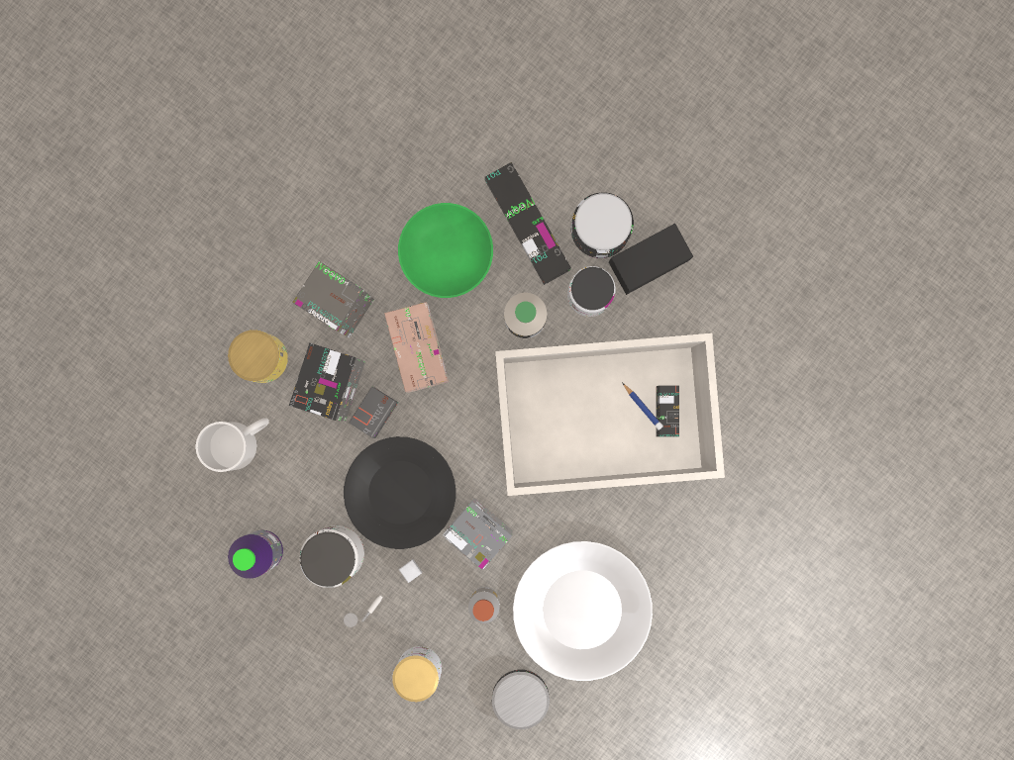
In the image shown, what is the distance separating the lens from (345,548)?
2.668 m

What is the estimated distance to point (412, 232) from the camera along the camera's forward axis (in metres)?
2.799

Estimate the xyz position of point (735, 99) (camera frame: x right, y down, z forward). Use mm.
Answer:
(343, -421, 2817)

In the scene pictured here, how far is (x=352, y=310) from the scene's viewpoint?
2.634 m

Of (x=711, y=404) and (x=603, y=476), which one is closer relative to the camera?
(x=711, y=404)

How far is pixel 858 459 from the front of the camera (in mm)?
2802

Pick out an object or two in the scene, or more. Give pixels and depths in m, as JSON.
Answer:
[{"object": "box", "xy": [416, 347], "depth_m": 2.736}]

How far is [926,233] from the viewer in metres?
2.810

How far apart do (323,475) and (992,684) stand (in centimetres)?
104.5

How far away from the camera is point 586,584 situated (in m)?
2.795

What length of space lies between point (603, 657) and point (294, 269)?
0.740 meters

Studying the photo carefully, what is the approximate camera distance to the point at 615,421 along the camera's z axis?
280.2cm

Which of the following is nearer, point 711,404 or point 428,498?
point 711,404

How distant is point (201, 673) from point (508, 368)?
646 millimetres

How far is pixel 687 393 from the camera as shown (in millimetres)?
2803

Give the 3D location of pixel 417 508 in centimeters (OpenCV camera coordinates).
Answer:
(-13.4, 19.1, 280.0)

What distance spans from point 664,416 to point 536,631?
1.235 feet
